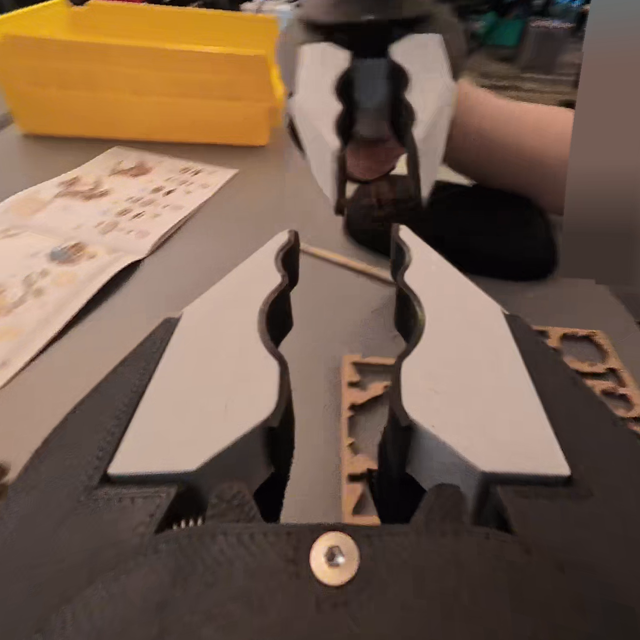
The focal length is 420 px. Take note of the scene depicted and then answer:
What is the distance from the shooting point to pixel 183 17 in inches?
20.76

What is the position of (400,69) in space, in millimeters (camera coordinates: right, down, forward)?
(39, -120, 183)

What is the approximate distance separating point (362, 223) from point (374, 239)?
0.019 metres

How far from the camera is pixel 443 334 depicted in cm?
8.8

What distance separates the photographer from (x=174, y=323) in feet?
0.313

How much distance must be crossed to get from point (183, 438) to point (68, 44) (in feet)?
1.543

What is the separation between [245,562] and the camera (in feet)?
0.180

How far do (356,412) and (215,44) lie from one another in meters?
0.564

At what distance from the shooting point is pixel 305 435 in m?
0.226

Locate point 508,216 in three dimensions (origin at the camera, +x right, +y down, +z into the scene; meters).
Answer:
(0.171, -0.094, 0.353)

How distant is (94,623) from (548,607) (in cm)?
5.0

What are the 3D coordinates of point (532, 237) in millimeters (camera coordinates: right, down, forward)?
(180, -70, 332)

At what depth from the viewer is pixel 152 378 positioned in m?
0.084

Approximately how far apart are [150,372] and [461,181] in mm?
432

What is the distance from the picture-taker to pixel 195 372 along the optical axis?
0.276ft

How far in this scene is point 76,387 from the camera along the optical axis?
0.791 feet

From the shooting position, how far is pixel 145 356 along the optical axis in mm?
88

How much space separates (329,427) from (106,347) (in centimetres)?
14.1
